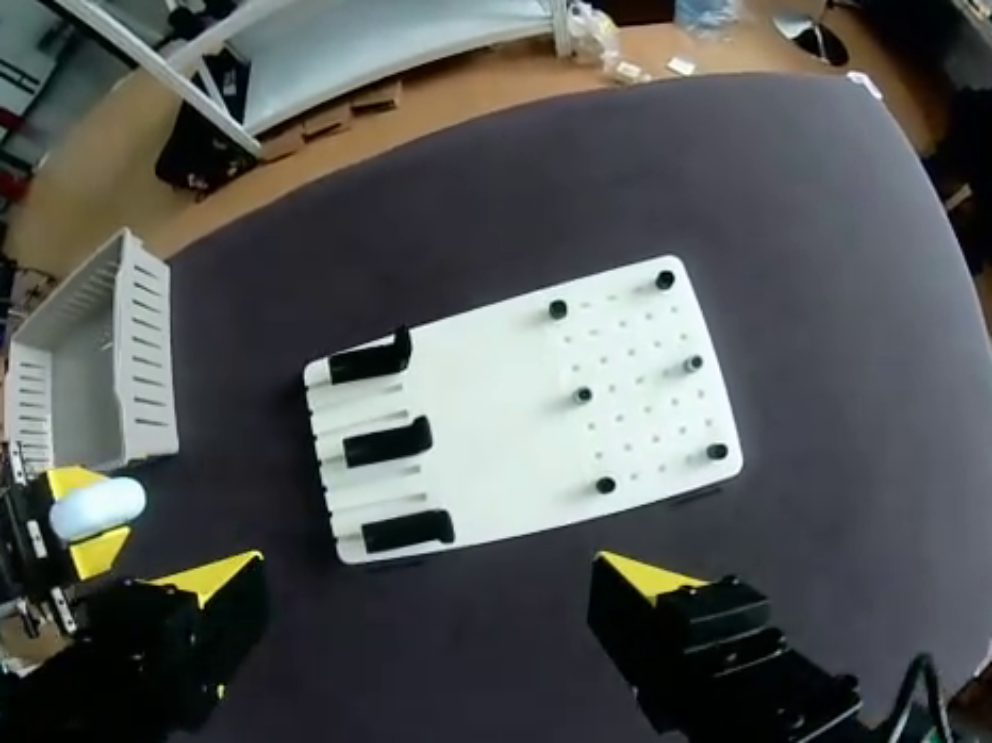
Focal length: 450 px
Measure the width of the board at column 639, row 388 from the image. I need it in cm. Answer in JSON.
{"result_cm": 15.8}
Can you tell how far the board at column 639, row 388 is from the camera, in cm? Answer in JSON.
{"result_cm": 27.9}
